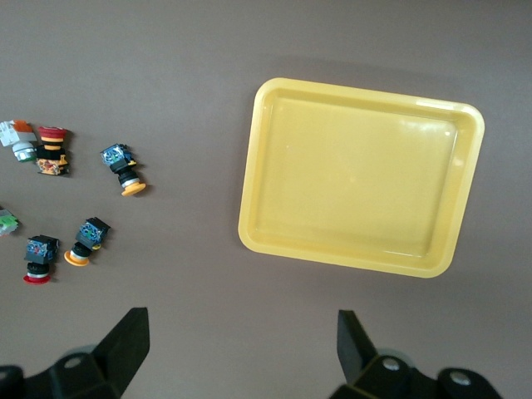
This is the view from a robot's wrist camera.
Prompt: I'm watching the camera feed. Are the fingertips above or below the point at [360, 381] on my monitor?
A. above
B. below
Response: A

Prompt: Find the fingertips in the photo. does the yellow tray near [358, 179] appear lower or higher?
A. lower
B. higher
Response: B

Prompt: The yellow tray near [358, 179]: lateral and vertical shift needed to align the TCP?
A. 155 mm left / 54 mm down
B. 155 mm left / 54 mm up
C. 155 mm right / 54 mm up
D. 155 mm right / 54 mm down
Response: C

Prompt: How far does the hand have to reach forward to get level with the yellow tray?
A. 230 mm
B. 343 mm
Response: B

